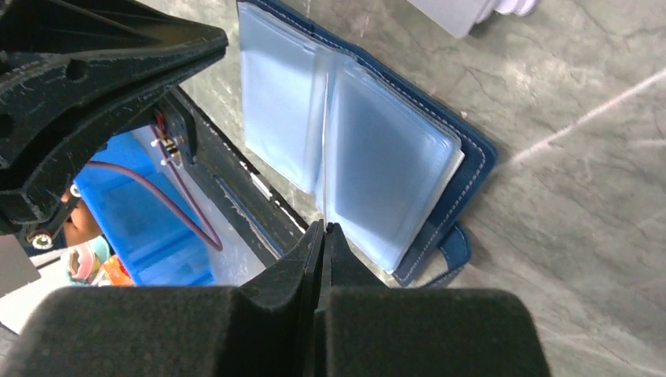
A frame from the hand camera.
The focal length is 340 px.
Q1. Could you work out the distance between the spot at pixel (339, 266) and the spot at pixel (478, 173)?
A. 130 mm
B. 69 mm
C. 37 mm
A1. B

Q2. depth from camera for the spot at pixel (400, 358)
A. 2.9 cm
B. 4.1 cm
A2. A

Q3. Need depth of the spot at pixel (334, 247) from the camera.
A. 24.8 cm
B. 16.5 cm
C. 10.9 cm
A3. C

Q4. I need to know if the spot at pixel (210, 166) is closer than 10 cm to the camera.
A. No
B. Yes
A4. A

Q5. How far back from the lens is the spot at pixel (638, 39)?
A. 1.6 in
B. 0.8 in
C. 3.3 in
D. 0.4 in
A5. C

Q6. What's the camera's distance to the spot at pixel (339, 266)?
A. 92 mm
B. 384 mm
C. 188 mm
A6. A

